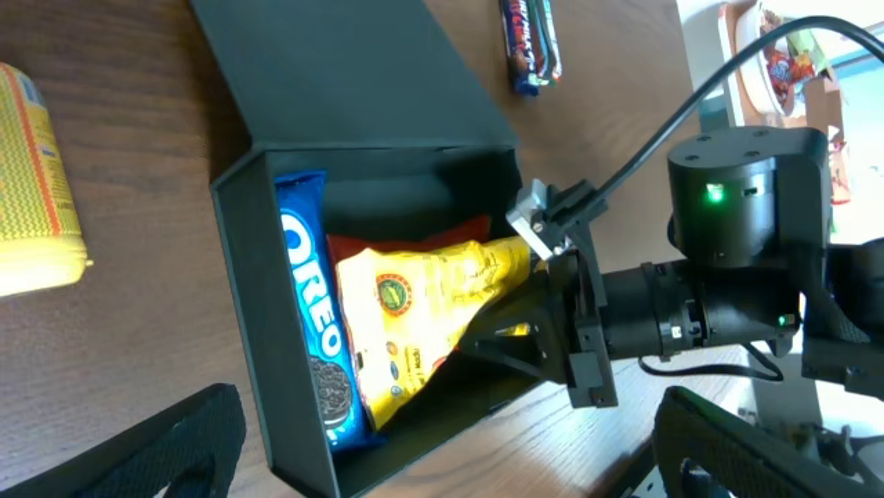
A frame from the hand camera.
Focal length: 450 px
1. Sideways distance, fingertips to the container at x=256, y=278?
Left 103 mm
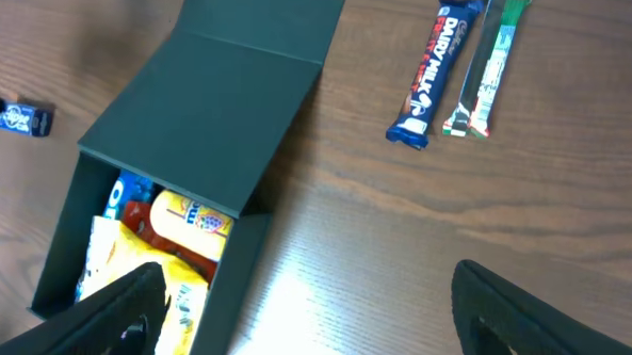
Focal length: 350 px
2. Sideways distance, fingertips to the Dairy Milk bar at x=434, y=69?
Right 117 mm
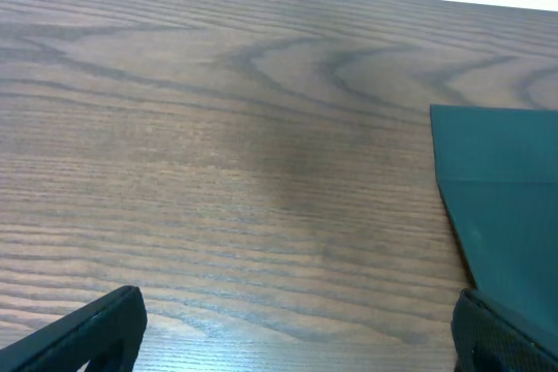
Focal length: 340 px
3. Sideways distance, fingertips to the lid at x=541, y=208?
Right 226 mm
